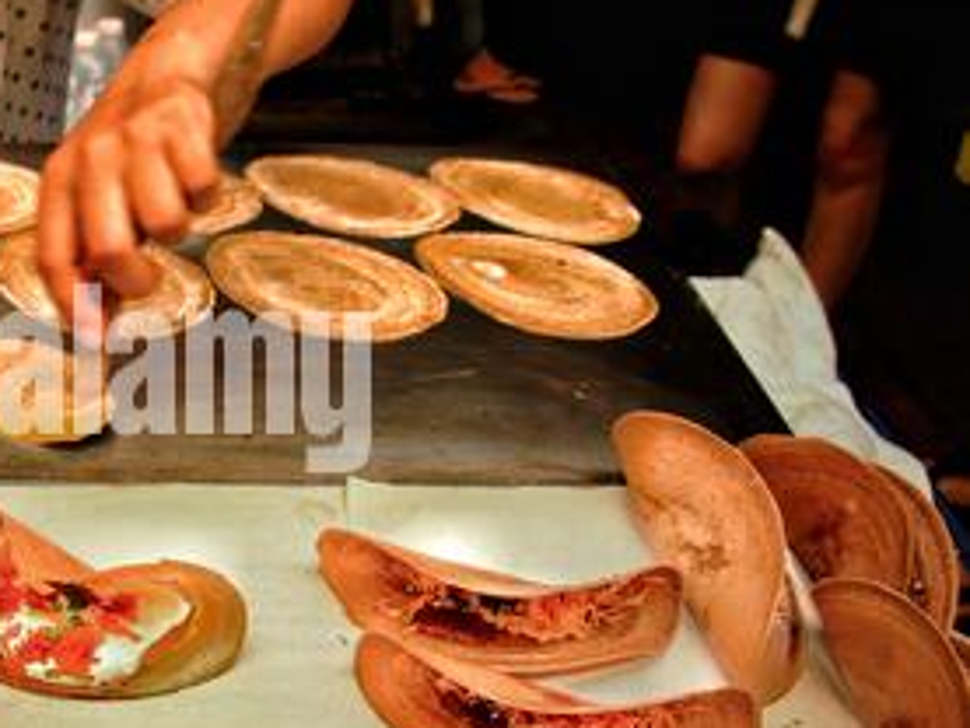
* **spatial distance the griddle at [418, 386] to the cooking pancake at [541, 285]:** 0.14 m
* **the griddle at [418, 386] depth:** 1.10 m
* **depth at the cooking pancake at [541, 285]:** 1.20 m
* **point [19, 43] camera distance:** 1.35 m
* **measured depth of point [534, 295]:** 1.19 m
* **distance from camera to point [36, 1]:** 1.34 m
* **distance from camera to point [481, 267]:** 1.21 m
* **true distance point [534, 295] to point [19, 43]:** 0.37 m
